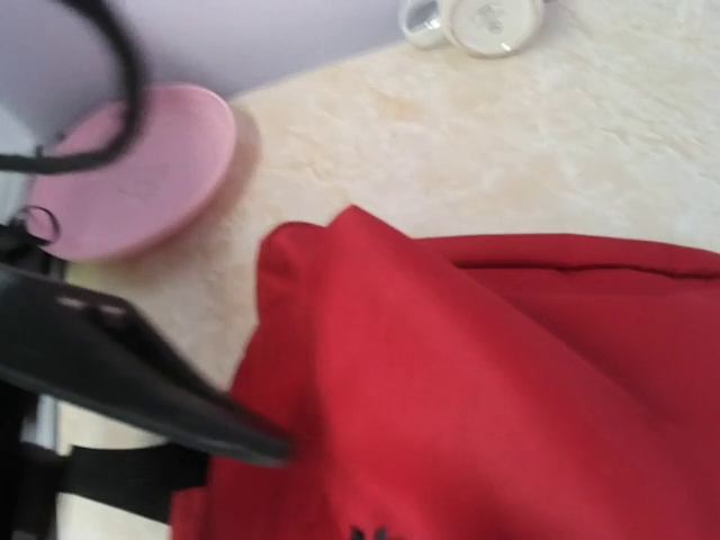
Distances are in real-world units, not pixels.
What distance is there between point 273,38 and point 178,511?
1.441 feet

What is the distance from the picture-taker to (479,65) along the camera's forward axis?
0.481 m

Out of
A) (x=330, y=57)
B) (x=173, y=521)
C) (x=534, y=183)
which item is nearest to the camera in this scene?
(x=173, y=521)

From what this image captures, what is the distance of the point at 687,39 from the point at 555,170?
216mm

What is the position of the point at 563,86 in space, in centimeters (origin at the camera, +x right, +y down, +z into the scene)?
(17.3, -15.3, 44.7)

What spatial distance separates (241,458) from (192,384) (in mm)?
32

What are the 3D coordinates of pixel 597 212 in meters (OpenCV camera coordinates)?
(0.165, -0.039, 0.369)

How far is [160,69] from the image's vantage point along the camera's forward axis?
1.757 feet

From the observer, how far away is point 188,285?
405mm

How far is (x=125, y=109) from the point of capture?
52.5 centimetres

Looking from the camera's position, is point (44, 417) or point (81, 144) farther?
point (81, 144)

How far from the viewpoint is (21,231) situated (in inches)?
18.03

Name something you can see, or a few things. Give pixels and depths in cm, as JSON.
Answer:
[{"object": "pink plate", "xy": [134, 169], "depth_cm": 48.8}]

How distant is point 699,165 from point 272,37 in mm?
400

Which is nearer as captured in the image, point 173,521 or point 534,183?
point 173,521

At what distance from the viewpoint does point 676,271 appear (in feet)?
0.869

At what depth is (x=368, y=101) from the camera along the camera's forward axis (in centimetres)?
48.1

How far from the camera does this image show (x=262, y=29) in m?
0.532
